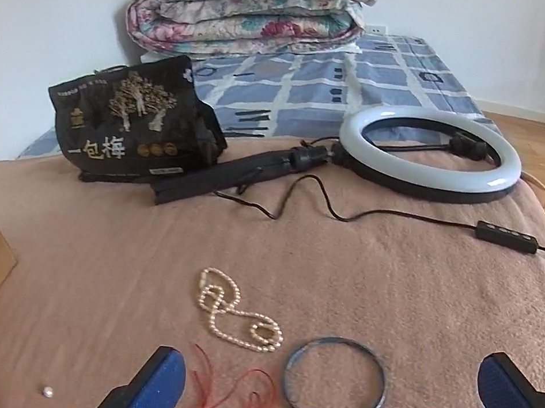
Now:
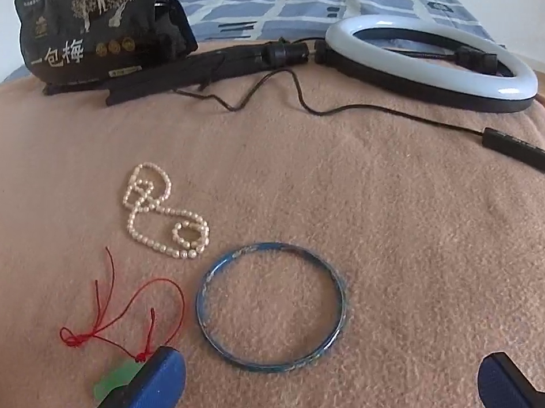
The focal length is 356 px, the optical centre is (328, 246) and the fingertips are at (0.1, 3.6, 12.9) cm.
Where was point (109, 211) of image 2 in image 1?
[188, 311]
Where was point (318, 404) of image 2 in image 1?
out of view
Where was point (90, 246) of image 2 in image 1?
[179, 341]
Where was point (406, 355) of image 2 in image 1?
out of view
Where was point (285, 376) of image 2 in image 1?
out of view
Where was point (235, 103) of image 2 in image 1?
[274, 211]
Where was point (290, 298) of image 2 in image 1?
[348, 376]
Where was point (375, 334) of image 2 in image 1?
[408, 396]
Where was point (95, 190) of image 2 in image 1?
[167, 290]
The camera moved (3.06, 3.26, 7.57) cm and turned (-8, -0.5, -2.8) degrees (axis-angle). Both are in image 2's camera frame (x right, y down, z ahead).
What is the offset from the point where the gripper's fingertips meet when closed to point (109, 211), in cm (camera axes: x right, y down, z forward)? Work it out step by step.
Same point in image 1: (188, 311)
Lens distortion: too large to triangulate
Depth by eye ≈ 19.9 cm
Right of the camera ≈ -14.2 cm
Down from the camera ≈ -2.3 cm
From the fingertips = (right, down, depth) − fingertips = (-14.2, -2.3, 19.9) − (0.1, 3.6, 12.9) = (-14.3, -5.9, 7.0) cm
Would closing now pinch that exact spot? no
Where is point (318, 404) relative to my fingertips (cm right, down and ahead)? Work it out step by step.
Same point in image 1: out of view, so can't triangulate
Depth by eye ≈ 13.6 cm
Right of the camera ≈ -0.4 cm
Down from the camera ≈ 6.5 cm
From the fingertips = (right, down, depth) − fingertips = (-0.4, 6.5, 13.6) − (0.1, 3.6, 12.9) = (-0.5, 2.9, 0.7) cm
Would closing now pinch that exact spot? no
